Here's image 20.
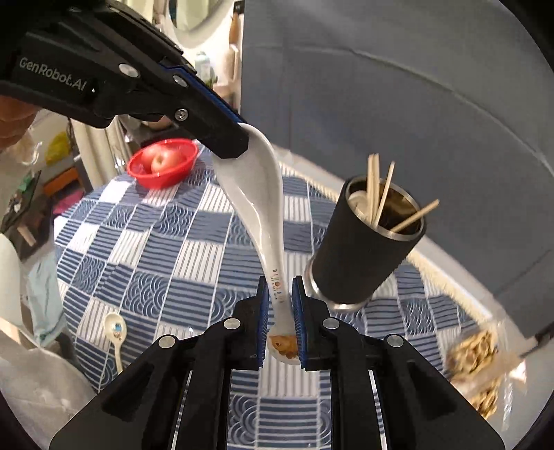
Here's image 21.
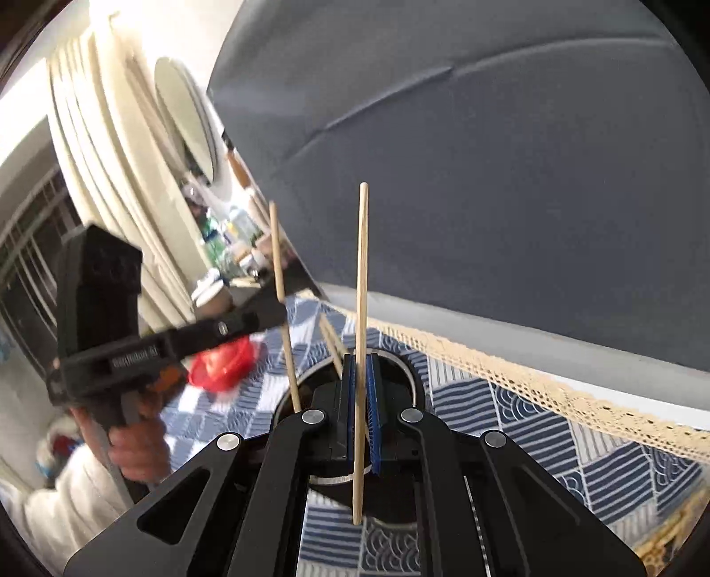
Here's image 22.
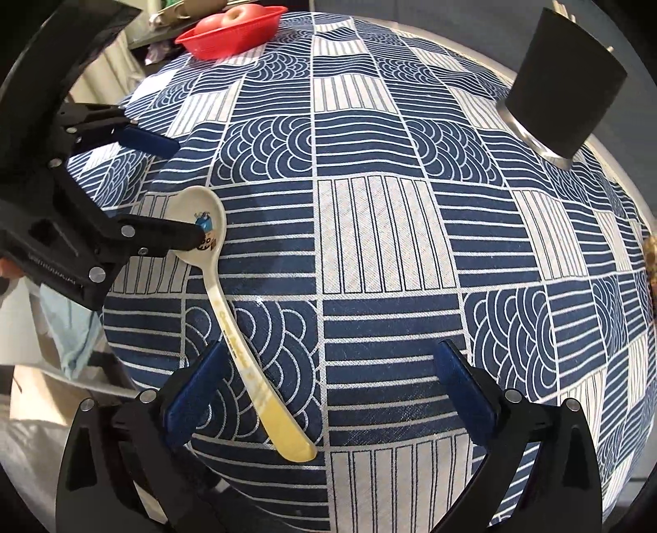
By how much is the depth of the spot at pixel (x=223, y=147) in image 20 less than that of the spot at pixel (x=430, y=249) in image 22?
0.037 metres

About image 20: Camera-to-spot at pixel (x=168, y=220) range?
0.371 metres

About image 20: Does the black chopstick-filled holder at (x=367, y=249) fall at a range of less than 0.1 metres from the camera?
No

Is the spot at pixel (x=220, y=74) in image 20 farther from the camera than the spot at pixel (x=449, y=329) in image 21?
Yes

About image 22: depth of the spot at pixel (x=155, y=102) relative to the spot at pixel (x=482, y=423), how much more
0.151 metres

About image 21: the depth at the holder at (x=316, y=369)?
0.200 metres

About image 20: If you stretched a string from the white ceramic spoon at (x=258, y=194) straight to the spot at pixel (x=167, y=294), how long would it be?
0.253 metres

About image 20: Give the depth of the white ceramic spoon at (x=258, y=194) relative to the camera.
0.110 metres

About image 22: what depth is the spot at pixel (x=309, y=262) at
0.130 metres

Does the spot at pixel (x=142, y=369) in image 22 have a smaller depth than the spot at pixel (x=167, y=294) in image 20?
Yes

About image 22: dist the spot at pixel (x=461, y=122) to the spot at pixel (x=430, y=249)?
0.149 metres

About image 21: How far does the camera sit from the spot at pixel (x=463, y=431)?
0.252 metres

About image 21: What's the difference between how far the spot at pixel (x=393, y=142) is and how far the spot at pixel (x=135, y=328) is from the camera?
0.109 metres

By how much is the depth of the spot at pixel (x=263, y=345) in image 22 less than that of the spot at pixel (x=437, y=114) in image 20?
0.143 metres

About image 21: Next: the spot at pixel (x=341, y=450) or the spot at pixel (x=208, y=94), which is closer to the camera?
The spot at pixel (x=341, y=450)

